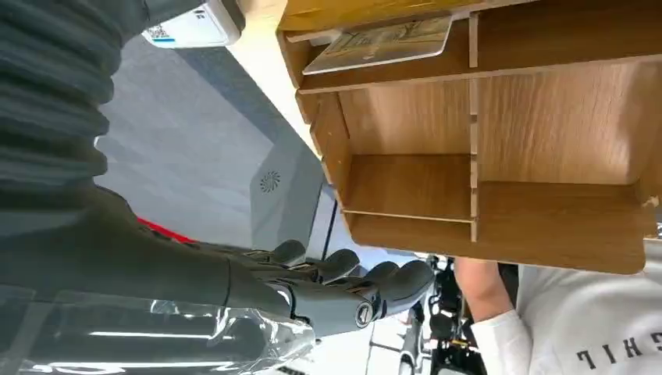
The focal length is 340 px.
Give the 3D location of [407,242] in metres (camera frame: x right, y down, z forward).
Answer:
(0.057, 0.040, 0.254)

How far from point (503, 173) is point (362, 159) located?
0.342 ft

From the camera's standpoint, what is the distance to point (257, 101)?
1749 millimetres

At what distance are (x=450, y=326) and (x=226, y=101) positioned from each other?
5.671 ft

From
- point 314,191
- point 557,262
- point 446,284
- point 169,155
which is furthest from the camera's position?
point 169,155

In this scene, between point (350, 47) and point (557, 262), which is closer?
point (350, 47)

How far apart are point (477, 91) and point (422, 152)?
9.4cm

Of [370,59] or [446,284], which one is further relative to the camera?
[446,284]

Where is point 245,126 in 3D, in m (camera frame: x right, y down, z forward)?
(-0.523, -0.383, 2.055)

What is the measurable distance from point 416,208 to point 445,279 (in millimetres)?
1969

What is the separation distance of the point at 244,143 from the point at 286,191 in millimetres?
1146

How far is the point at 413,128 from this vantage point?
244 millimetres

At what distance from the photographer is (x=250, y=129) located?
206.6 cm

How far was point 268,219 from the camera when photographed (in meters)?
1.23

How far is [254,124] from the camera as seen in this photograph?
1999mm

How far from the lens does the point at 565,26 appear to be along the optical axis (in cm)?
14.9

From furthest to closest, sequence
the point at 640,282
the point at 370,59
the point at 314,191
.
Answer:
the point at 314,191, the point at 640,282, the point at 370,59

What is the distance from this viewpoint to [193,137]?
2.37 metres

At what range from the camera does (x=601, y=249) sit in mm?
205

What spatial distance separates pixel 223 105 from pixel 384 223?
5.897 feet

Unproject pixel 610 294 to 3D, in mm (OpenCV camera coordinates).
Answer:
(553, 209, 664)

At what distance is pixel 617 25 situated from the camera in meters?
0.14

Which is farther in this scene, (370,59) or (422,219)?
(422,219)
